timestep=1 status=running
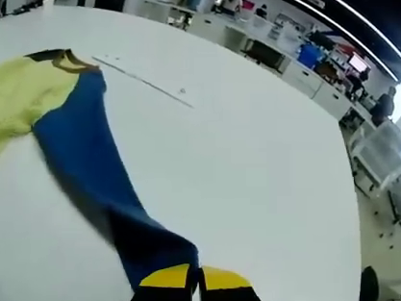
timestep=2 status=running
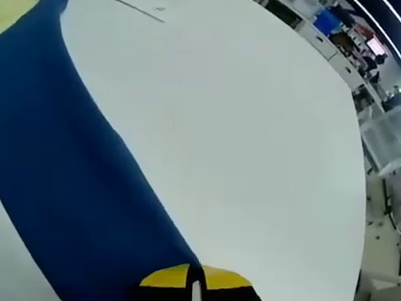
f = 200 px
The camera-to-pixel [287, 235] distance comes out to 16.2cm.
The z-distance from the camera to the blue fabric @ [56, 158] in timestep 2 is 11.0cm.
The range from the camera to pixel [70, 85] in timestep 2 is 13.8cm.
